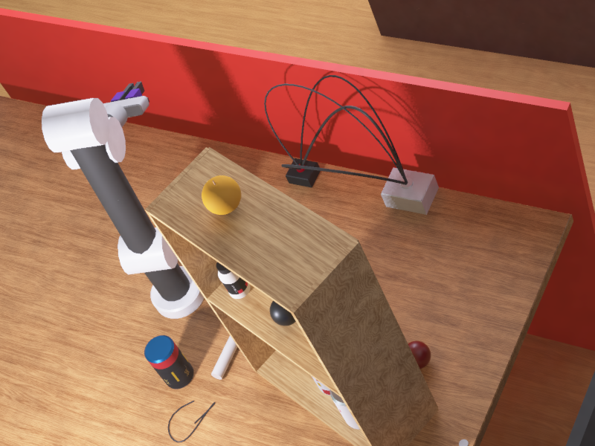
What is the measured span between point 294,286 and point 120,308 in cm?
94.5

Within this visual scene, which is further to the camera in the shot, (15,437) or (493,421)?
(493,421)

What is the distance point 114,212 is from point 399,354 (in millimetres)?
669

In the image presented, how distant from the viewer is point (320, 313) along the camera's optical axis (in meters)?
2.155

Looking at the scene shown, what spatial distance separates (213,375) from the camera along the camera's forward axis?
109.72 inches

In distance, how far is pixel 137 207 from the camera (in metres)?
2.697

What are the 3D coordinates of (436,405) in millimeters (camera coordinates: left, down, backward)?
(-272, 356, -2596)

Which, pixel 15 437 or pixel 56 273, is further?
pixel 56 273

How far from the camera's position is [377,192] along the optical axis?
9.688 feet

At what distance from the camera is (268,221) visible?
222.3cm

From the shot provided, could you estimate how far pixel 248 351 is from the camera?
8.909ft

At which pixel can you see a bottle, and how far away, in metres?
(233,282), 2.476 metres

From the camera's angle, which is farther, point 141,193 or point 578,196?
point 141,193

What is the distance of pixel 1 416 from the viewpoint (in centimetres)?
291.3

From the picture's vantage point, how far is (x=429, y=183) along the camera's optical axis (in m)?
2.859

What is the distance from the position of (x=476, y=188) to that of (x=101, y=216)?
88.8 cm

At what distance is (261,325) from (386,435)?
31.5cm

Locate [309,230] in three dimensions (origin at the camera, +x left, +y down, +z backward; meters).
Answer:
(-0.019, 0.012, -2.186)
